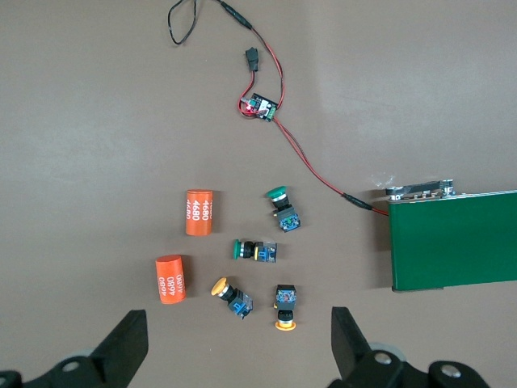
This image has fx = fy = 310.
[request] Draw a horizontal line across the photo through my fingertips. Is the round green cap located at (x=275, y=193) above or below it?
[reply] Above
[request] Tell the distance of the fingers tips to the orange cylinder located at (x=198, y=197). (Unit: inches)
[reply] 15.9
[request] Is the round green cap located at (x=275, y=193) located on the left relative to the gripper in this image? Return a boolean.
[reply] False
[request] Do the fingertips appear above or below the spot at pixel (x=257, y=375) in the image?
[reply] Above
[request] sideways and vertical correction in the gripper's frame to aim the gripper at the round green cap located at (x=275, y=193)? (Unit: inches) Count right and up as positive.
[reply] [1.4, 1.4]
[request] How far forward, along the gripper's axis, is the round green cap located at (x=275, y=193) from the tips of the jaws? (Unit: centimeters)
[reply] 39.6
